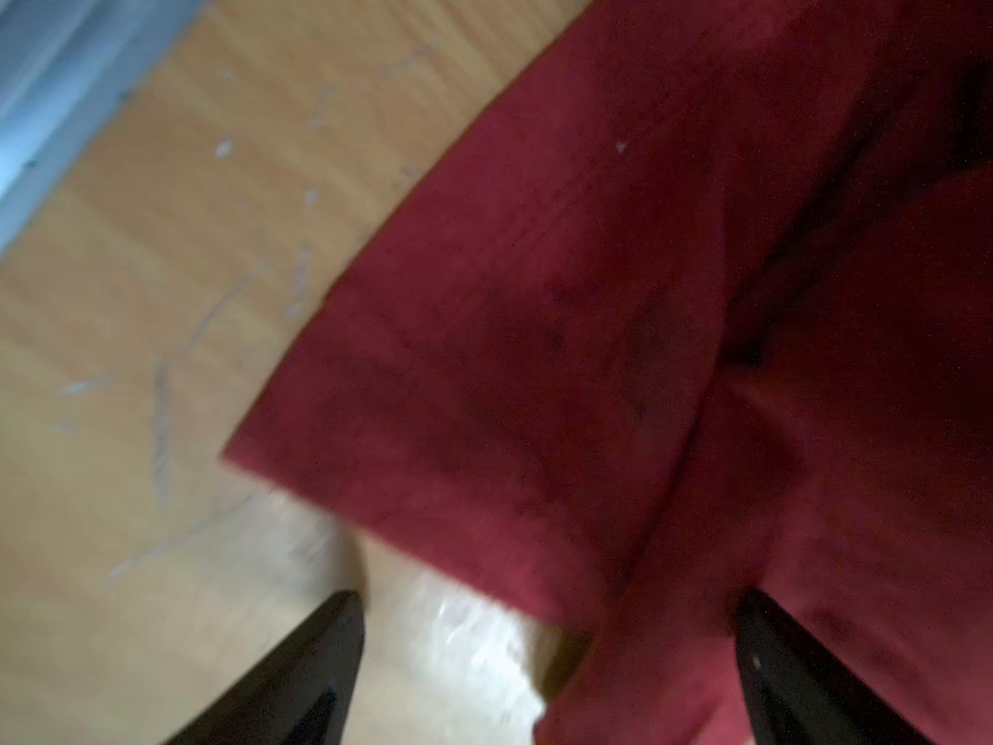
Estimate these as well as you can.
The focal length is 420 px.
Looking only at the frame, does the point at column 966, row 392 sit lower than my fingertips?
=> No
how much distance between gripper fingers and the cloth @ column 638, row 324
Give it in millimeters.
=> Approximately 66 millimeters
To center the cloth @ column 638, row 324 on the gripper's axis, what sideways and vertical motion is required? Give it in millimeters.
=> Right 26 millimeters and up 54 millimeters
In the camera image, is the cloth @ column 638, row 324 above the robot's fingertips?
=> Yes
